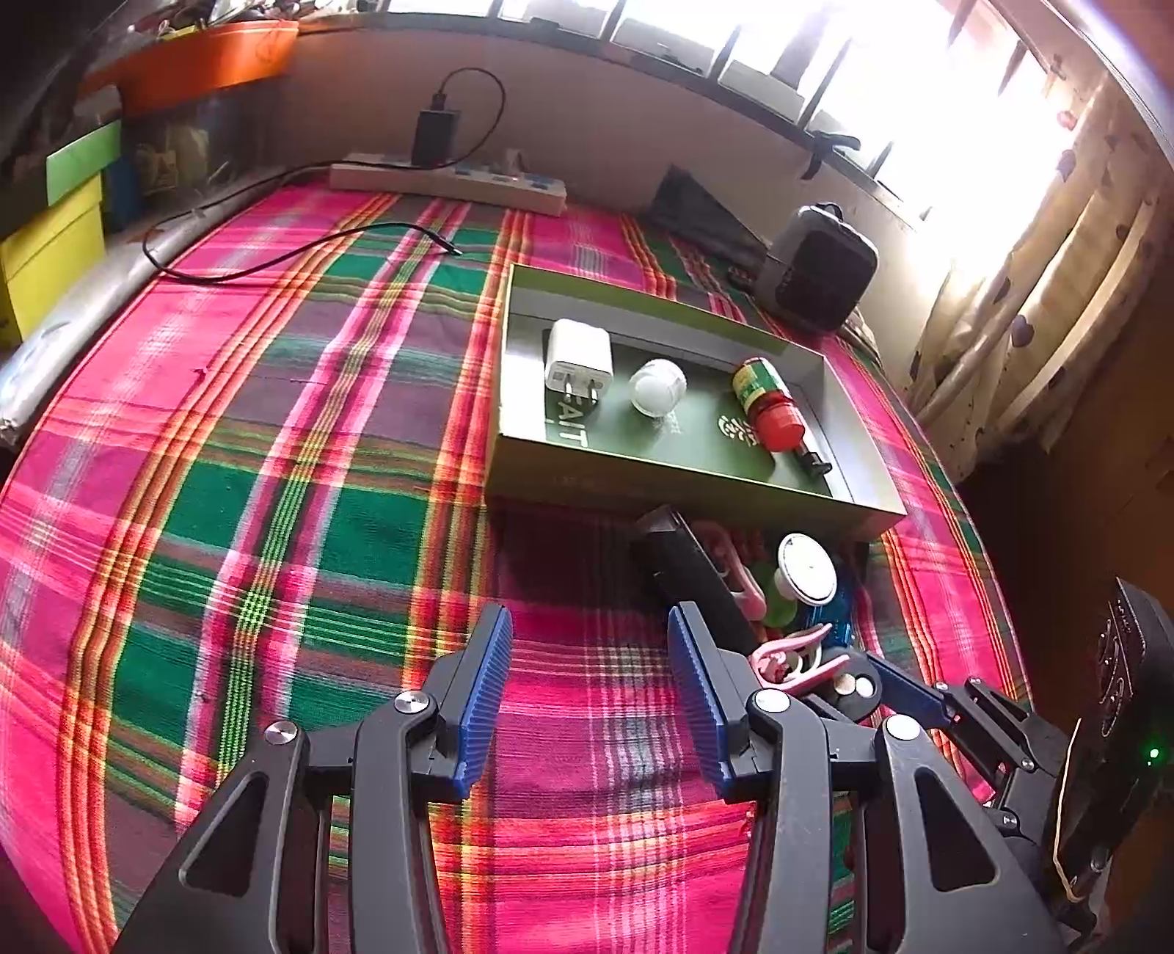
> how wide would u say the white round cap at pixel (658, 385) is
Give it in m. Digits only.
0.032
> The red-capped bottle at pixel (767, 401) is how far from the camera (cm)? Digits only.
24.9
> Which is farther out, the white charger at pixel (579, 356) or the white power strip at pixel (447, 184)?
white power strip
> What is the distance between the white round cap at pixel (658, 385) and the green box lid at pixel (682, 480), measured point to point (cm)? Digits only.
7.1
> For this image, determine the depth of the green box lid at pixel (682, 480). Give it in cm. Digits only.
17.6
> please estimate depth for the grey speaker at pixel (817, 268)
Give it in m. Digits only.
0.373
